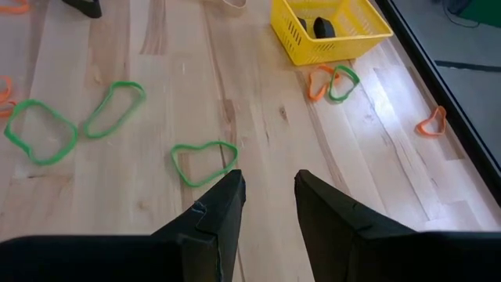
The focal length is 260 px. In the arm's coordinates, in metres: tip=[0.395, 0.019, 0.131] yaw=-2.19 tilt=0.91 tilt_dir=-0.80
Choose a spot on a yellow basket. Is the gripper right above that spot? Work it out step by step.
Yellow basket: pixel (355, 38)
Going straight down, the gripper lands at: (225, 236)
Error right in the image ≈ 0.148 m
Error up in the image ≈ 0.239 m
Image right, in the arm's axes = (cos(yaw), sin(yaw)) = (cos(-2.19), sin(-2.19)) = (-0.580, -0.814)
Image up, in the arm's axes = (-sin(yaw), cos(yaw)) = (0.814, -0.580)
Move = error right · image right + error up · image up = 0.148 · (-0.580, -0.814) + 0.239 · (0.814, -0.580) = (0.109, -0.259) m
Goal = tip + move = (0.395, 0.019) + (0.109, -0.259) = (0.504, -0.240) m
Length of the move = √(0.109² + (-0.259)²) = 0.281 m
Lined up (within 0.02 m)? 0.281 ≥ 0.02, so no
